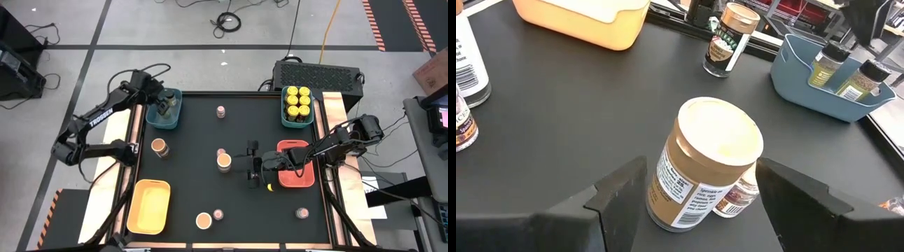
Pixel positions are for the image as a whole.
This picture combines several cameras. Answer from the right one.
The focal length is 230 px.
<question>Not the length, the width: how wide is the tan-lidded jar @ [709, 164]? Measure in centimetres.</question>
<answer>5.3 cm.</answer>
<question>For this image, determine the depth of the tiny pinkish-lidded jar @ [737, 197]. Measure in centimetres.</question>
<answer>20.1 cm.</answer>
